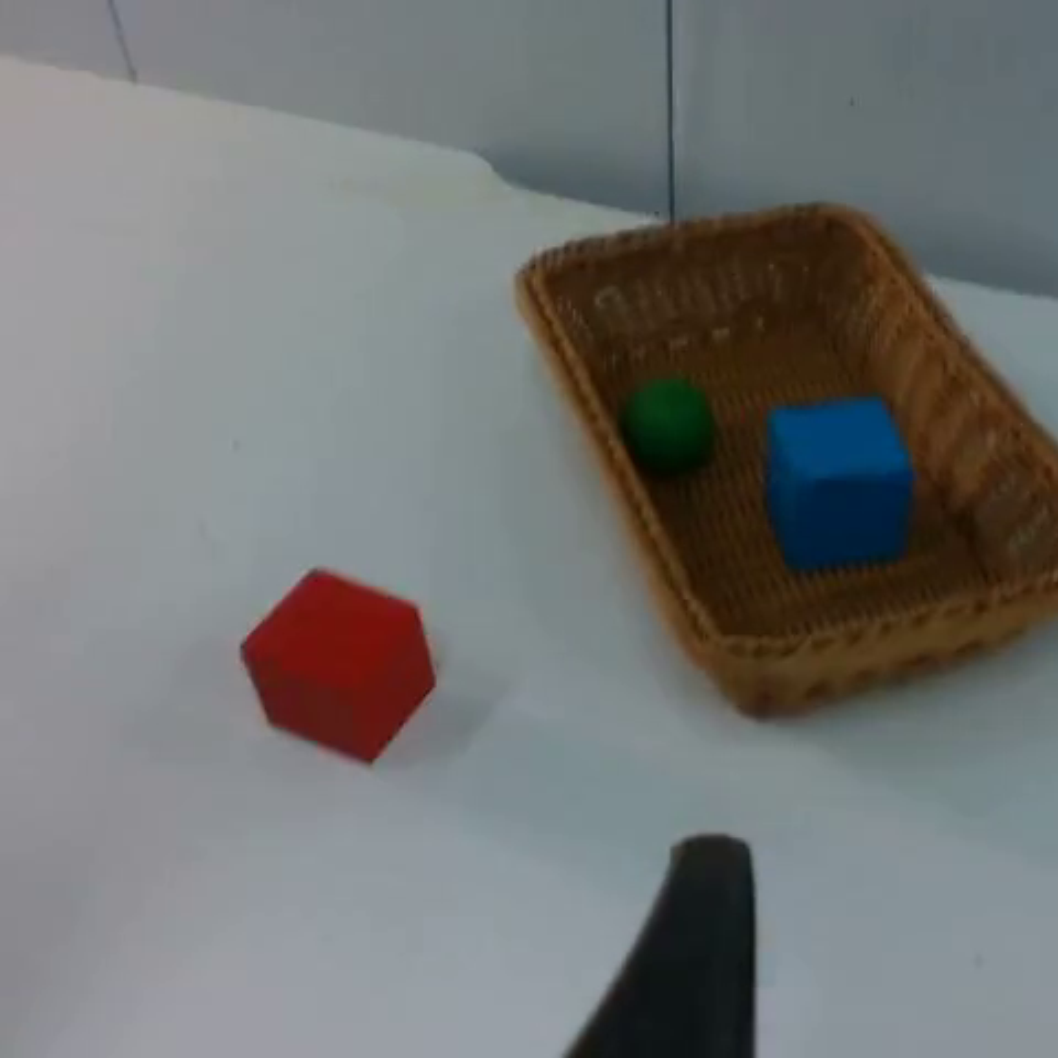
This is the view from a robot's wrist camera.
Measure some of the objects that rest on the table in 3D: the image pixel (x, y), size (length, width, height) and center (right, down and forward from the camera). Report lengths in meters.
1. red cube: [340, 664]; [0.051, 0.046, 0.049]; [-0.069, 0.058, 0.531] m

